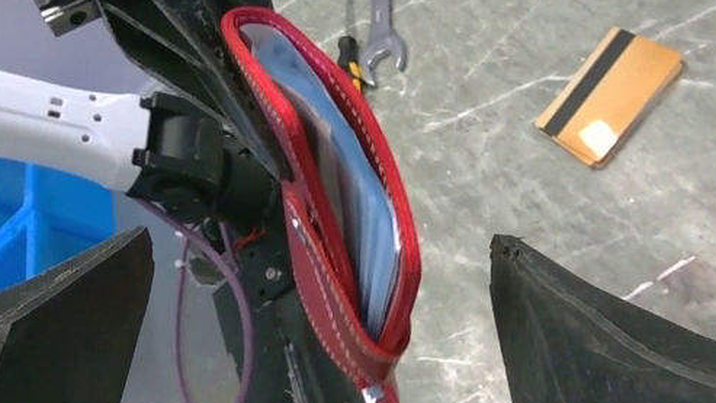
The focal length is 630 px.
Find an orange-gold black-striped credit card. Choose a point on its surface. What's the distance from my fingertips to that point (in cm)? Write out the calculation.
Where the fingertips would meet: pixel (316, 245), depth ≈ 14.9 cm
Orange-gold black-striped credit card: pixel (597, 111), depth ≈ 42.1 cm
Ahead = object depth - fingertip depth = 42.1 - 14.9 = 27.2 cm
Right of the fingertips ≈ 17.8 cm
Down from the fingertips ≈ -5.5 cm
Distance = √(ahead² + right² + down²) = √(27.2² + 17.8² + (-5.5)²) = 33.0 cm
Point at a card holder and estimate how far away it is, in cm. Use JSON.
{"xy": [366, 357], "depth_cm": 15.4}
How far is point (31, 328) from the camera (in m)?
0.09
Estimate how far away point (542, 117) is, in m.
0.45
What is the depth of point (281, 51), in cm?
16.7
